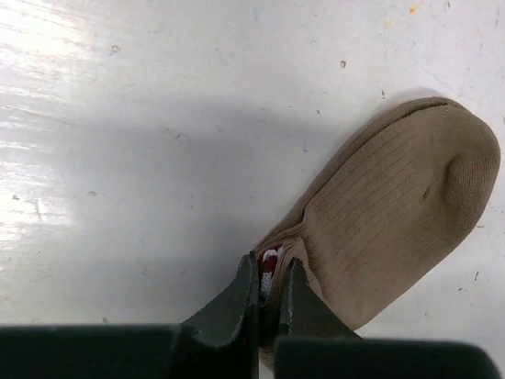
Give me the depth of the tan-brown ribbed fabric sock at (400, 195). A rough figure will do. Say it as you would aloud.
eighteen centimetres
The tan-brown ribbed fabric sock is on the left or the right of the end effector?
right
